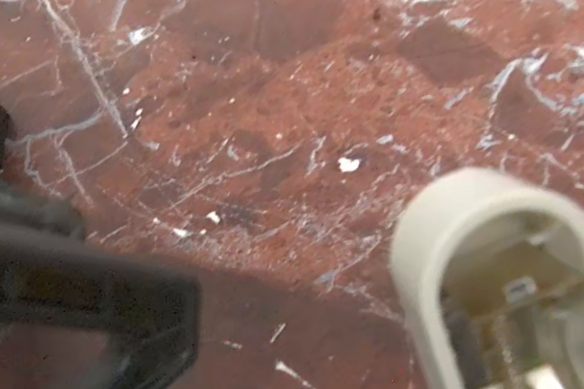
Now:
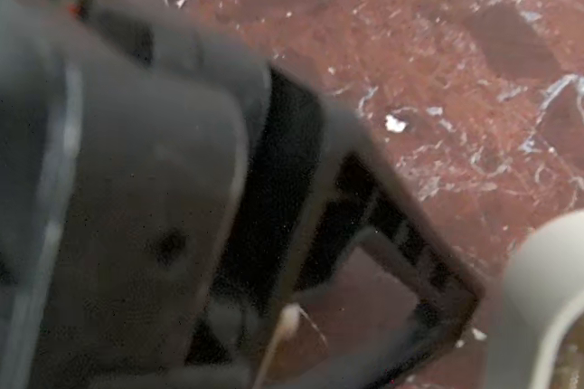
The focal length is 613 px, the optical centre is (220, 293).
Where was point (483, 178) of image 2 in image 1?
hidden
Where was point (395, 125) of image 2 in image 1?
[349, 165]
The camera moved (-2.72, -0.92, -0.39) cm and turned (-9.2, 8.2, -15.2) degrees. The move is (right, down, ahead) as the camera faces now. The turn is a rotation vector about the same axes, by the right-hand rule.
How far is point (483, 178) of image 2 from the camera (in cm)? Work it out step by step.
Match in image 1: hidden, so can't triangulate
Depth ≈ 16.9 cm
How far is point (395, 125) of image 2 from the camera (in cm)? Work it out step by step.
Match in image 1: (349, 165)
Lens distortion: small, but non-square pixels can throw off triangulation
Depth ≈ 18.0 cm
